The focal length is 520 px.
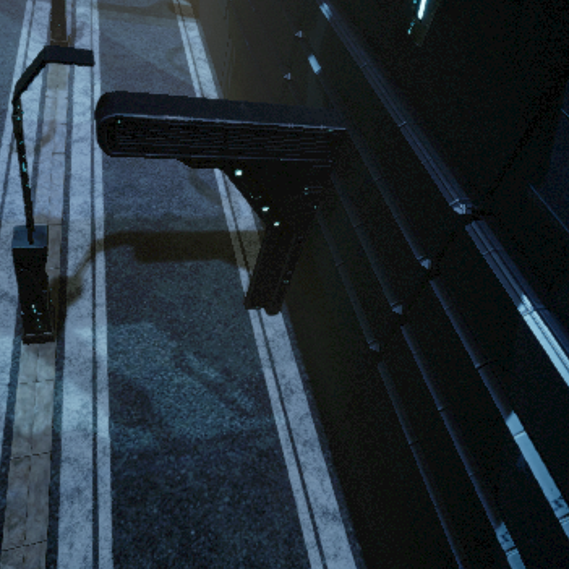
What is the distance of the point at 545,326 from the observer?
15.3 ft

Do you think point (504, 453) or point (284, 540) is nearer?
point (504, 453)

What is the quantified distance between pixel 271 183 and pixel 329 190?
1.02m

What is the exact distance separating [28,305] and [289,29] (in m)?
7.02

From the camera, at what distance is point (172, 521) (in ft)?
28.7

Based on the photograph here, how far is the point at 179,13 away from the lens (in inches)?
773

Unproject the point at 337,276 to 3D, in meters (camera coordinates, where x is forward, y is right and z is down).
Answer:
(8.61, 0.91, -0.17)

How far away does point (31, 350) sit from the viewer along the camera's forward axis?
991cm

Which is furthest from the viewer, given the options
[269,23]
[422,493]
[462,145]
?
[269,23]

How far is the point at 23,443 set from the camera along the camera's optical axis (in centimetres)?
897

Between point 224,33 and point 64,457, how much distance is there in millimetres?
12901

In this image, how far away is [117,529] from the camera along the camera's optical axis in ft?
28.0

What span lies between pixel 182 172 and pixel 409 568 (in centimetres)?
1024

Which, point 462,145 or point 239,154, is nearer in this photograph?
point 462,145

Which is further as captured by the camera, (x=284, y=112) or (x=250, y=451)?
(x=250, y=451)

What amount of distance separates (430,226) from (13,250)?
6145mm

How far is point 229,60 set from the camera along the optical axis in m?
15.6

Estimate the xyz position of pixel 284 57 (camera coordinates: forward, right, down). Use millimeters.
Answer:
(10360, 7, -4775)

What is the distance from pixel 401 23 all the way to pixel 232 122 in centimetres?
274

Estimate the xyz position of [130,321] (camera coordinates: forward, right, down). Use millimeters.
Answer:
(10716, -2966, 649)

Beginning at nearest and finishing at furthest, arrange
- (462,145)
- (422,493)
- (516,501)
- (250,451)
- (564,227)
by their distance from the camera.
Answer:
(564,227), (516,501), (462,145), (422,493), (250,451)

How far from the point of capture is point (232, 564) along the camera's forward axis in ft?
28.1

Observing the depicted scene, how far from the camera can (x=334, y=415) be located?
31.7 feet
